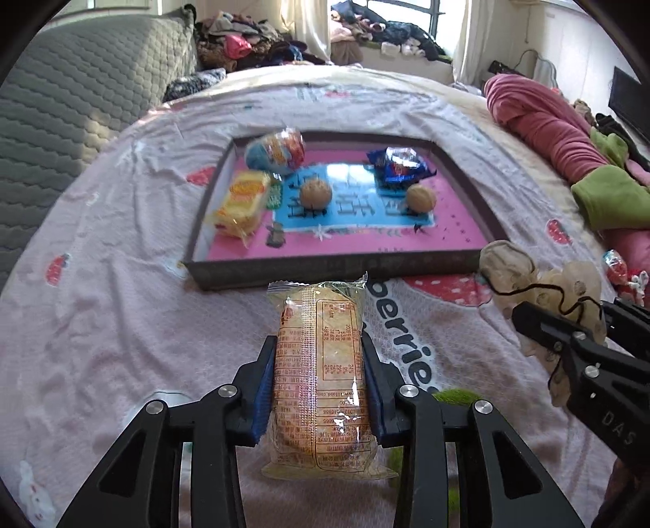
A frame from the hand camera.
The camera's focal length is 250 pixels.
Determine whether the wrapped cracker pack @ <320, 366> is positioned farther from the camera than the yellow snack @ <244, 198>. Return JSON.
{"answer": false}
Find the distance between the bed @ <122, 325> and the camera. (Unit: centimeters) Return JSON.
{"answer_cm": 16.3}
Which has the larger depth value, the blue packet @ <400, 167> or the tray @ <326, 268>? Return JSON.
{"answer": "blue packet"}
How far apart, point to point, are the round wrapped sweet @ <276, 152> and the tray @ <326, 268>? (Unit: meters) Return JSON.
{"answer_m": 0.154}
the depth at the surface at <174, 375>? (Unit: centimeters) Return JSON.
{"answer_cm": 14.7}
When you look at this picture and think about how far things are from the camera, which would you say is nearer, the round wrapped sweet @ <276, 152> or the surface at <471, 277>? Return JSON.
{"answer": "surface at <471, 277>"}
